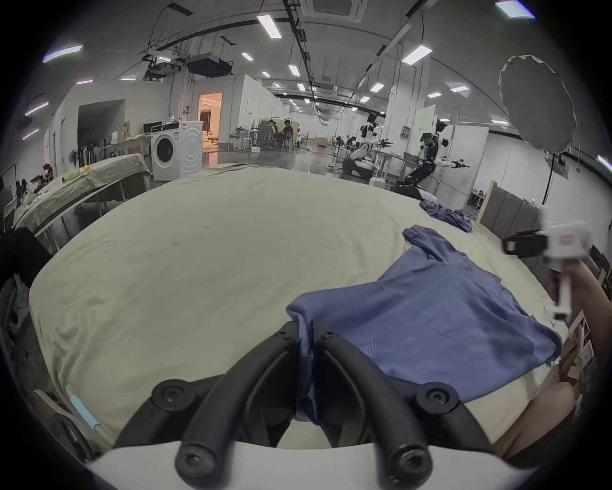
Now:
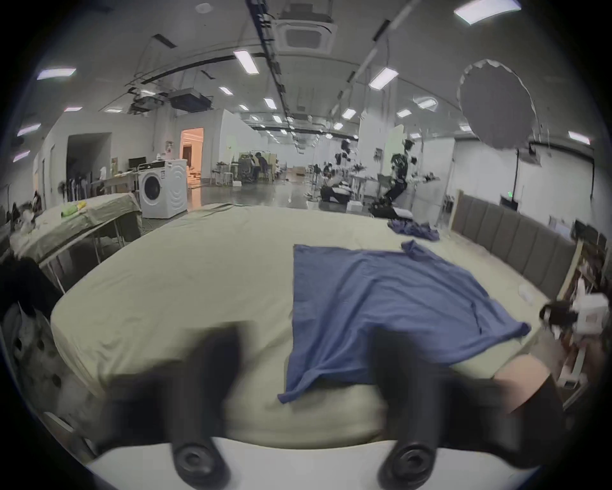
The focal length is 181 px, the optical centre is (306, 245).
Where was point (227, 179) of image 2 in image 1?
[245, 144]
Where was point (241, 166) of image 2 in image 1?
[261, 132]
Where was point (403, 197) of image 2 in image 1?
[428, 180]
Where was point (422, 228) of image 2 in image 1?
[457, 215]
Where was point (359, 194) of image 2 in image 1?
[382, 171]
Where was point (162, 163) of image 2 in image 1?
[175, 124]
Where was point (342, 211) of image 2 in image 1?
[366, 184]
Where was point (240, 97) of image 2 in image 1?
[262, 63]
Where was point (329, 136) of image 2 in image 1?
[354, 109]
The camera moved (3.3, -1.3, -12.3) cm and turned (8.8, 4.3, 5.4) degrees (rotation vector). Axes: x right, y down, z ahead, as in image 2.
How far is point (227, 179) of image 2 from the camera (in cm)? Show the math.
Match in image 1: (245, 144)
Lens distortion: too large to triangulate
Estimated depth ≈ 586.9 cm
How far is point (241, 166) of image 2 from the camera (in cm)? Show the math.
Match in image 1: (261, 132)
Lens distortion: too large to triangulate
Estimated depth ≈ 626.9 cm
